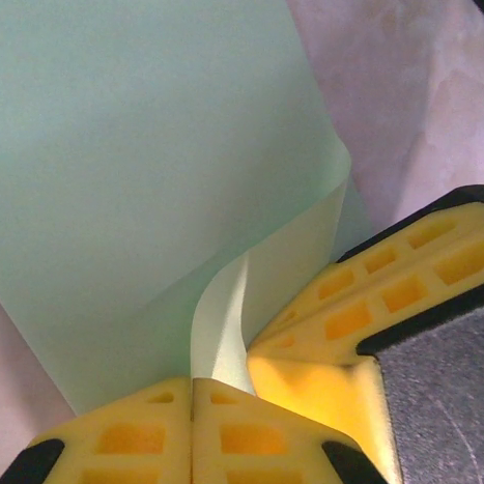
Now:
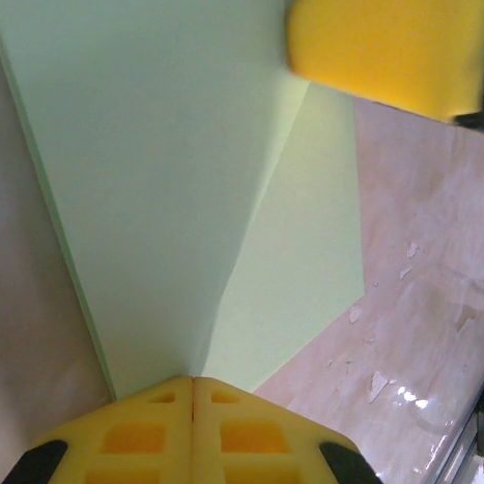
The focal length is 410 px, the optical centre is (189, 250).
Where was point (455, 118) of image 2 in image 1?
moved
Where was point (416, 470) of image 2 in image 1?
out of view
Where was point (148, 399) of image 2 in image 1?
on the gripper
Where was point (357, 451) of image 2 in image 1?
on the gripper
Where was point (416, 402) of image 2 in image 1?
out of view
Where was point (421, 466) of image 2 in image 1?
out of view
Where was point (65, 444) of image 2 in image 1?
on the gripper
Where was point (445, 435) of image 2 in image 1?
out of view
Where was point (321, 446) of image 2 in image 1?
on the gripper
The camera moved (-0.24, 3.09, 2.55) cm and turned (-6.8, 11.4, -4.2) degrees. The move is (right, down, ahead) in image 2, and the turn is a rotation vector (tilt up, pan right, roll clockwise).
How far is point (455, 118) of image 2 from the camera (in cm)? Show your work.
In image 1: it moved, so can't triangulate
Depth ≈ 6.8 cm
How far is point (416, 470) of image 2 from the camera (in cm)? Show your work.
In image 1: out of view, so can't triangulate
Depth ≈ 21.3 cm
